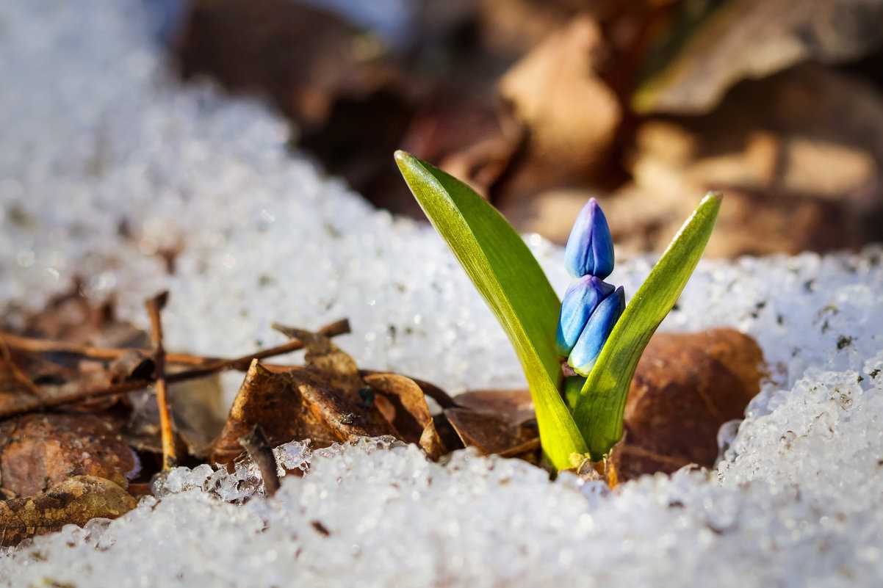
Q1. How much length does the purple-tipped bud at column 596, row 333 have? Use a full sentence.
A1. Measured along its longest side, the purple-tipped bud at column 596, row 333 is about 1.2 cm.

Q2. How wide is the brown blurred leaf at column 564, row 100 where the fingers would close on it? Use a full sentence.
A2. The real width of the brown blurred leaf at column 564, row 100 is roughly 3.1 cm.

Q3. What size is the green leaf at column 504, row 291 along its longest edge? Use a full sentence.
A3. Judging from the image, the green leaf at column 504, row 291 is about 4.5 cm long.

